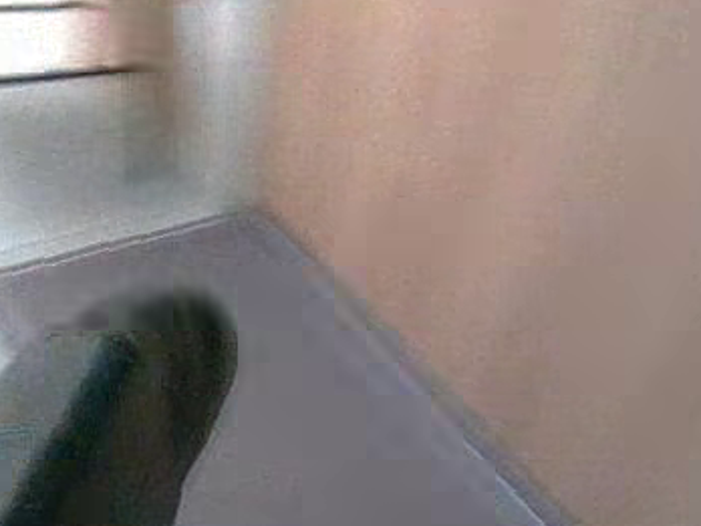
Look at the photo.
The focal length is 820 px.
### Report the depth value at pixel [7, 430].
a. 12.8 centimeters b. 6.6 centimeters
b

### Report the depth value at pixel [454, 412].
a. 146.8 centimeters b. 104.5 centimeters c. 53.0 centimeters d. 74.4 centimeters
b

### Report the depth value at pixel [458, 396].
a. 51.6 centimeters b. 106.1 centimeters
b

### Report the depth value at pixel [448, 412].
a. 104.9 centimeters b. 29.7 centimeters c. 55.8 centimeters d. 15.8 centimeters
a

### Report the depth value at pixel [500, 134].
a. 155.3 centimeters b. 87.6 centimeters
b

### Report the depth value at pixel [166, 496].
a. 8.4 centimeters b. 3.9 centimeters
a

